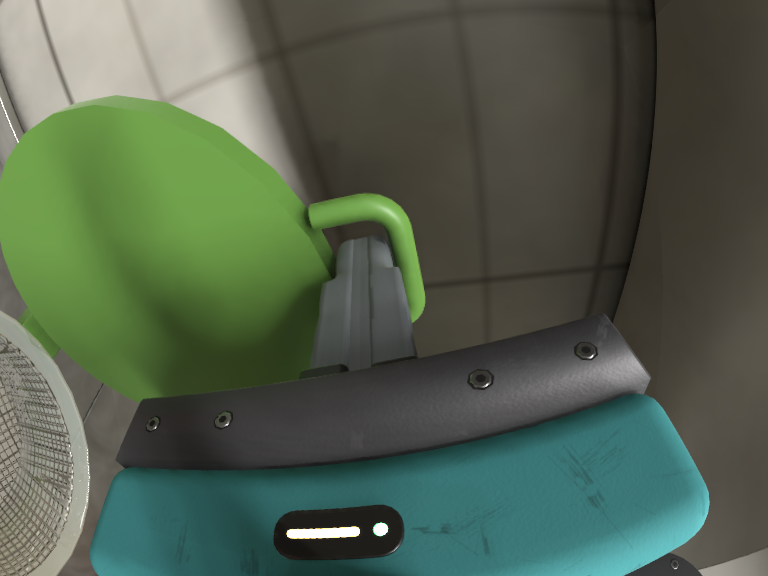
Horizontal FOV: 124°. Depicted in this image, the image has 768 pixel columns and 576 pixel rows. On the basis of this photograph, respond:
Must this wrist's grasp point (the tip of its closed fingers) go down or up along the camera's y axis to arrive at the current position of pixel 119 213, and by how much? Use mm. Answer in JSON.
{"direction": "up", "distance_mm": 18}

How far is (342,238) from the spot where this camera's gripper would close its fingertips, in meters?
0.117

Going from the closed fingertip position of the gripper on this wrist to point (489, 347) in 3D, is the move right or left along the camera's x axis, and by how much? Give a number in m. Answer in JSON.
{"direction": "right", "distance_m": 0.027}

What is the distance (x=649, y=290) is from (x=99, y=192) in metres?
0.339

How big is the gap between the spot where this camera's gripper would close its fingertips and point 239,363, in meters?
0.094

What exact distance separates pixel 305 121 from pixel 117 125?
130mm

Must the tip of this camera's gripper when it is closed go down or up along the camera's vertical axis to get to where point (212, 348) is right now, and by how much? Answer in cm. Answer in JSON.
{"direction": "down", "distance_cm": 4.5}

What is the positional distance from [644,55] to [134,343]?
359 millimetres

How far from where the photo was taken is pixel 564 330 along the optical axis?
6.3 centimetres

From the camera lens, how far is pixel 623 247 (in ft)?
0.790

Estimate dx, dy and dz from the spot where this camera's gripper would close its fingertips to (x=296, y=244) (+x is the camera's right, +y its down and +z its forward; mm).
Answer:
(-25, -3, -23)

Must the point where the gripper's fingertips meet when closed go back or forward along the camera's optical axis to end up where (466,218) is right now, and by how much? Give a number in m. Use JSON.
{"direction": "forward", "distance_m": 0.091}

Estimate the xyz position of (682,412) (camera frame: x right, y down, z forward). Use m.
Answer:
(0.199, 0.083, 0.167)

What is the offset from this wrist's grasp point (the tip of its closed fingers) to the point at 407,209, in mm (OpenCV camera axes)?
(24, -42, 91)

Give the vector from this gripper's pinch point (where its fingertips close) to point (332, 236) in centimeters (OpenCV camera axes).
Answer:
(-3.1, -2.6, 11.2)

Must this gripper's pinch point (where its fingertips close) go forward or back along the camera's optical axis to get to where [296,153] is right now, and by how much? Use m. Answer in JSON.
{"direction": "forward", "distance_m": 0.069}

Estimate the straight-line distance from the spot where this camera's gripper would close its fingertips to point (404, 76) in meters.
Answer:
0.116

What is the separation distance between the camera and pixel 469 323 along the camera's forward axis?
313 mm

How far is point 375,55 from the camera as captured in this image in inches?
6.87

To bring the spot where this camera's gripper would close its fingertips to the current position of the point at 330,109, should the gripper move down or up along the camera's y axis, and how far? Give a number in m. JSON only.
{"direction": "up", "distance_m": 0.097}
